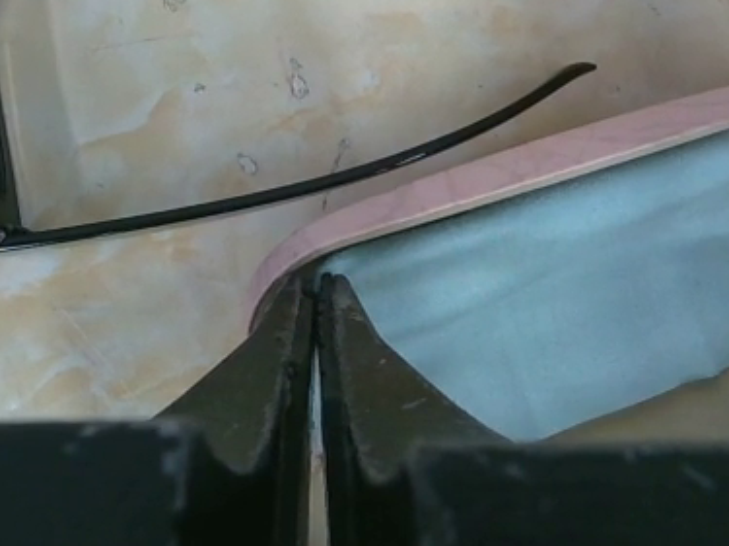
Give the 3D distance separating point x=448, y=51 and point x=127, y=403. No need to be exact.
The straight-line distance between point x=448, y=51 and point x=127, y=403 is 12cm.

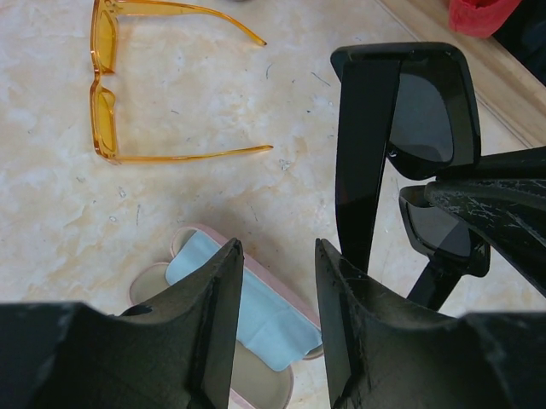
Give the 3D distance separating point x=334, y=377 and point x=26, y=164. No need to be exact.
The straight-line distance between point x=334, y=377 and point x=26, y=164 is 33cm.

